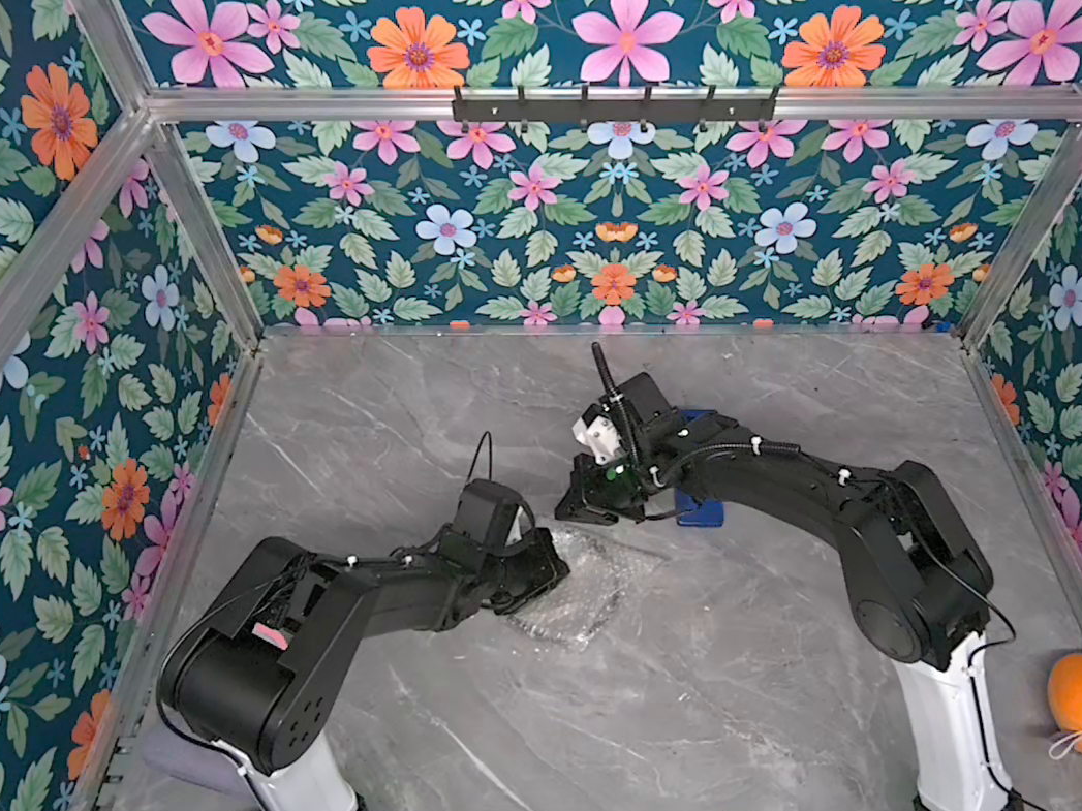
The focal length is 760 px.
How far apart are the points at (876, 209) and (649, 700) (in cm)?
75.1
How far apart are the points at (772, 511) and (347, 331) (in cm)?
84.2
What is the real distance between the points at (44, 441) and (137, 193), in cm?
34.9
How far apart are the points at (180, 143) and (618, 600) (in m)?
0.826
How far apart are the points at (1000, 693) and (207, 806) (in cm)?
88.1
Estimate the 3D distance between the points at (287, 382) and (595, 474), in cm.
56.3
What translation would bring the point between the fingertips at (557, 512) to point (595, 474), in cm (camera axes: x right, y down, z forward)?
4.6, -5.5, -7.3
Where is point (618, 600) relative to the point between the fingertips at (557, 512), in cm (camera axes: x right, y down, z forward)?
7.5, 10.3, -2.6
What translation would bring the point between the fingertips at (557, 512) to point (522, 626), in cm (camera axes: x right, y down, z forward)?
-4.0, 12.6, -5.1
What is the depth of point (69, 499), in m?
0.853
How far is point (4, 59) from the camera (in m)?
0.750
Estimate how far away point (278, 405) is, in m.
1.129
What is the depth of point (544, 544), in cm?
85.6
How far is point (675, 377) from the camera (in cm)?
116.9
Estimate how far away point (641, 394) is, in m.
0.794
